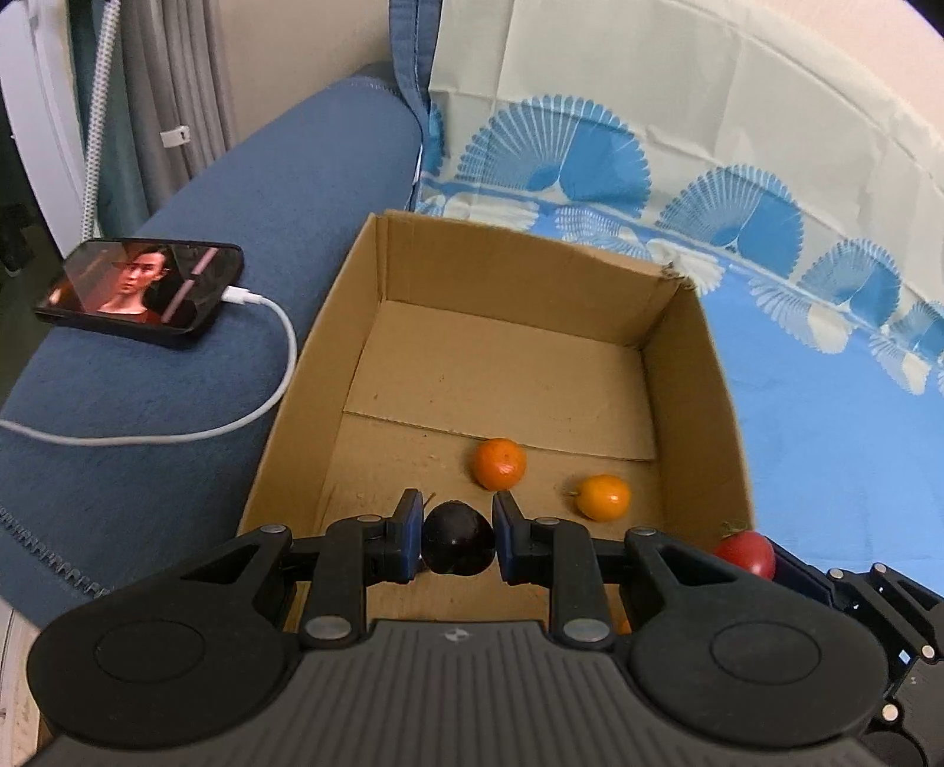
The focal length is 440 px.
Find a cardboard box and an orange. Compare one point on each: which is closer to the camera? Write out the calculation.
Cardboard box: pixel (454, 334), depth ≈ 39.5 cm
Orange: pixel (500, 462), depth ≈ 30.3 cm
Depths: 30.3 < 39.5
Closer: orange
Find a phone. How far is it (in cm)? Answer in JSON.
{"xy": [155, 291], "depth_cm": 20.5}
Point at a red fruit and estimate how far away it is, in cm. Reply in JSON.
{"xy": [745, 550], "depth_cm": 14.2}
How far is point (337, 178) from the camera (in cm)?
34.9
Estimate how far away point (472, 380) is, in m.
0.370
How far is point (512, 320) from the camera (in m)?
0.409
